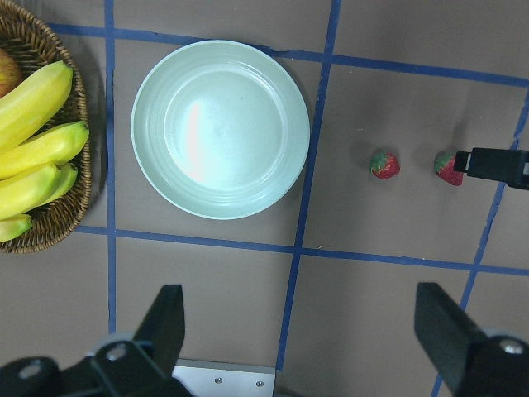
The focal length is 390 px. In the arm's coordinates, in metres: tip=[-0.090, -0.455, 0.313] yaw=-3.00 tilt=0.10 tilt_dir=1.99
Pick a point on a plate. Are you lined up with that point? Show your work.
Plate: pixel (221, 128)
Where the gripper would land: (279, 153)
Error right in the picture ≈ -0.067 m
Error up in the picture ≈ 0.029 m
Picture right, in the arm's axes = (cos(yaw), sin(yaw)) = (cos(-3.00), sin(-3.00)) = (-0.990, -0.141)
Picture up, in the arm's axes = (-sin(yaw), cos(yaw)) = (0.141, -0.990)
Move = error right · picture right + error up · picture up = -0.067 · (-0.990, -0.141) + 0.029 · (0.141, -0.990) = (0.070, -0.019) m
Goal = tip + move = (-0.090, -0.455) + (0.070, -0.019) = (-0.020, -0.474) m
Distance to move = √(0.070² + (-0.019)²) = 0.073 m
Lined up (within 0.02 m)? 0.073 ≥ 0.02, so no
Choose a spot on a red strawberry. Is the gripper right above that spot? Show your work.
Red strawberry: pixel (384, 165)
Where the gripper would land: (279, 153)
Error right in the picture ≈ 0.119 m
Error up in the picture ≈ -0.014 m
Picture right, in the arm's axes = (cos(yaw), sin(yaw)) = (cos(-3.00), sin(-3.00)) = (-0.990, -0.141)
Picture up, in the arm's axes = (-sin(yaw), cos(yaw)) = (0.141, -0.990)
Move = error right · picture right + error up · picture up = 0.119 · (-0.990, -0.141) + (-0.014) · (0.141, -0.990) = (-0.120, -0.003) m
Goal = tip + move = (-0.090, -0.455) + (-0.120, -0.003) = (-0.210, -0.458) m
Distance to move = √((-0.120)² + (-0.003)²) = 0.120 m
Lined up (within 0.02 m)? 0.120 ≥ 0.02, so no
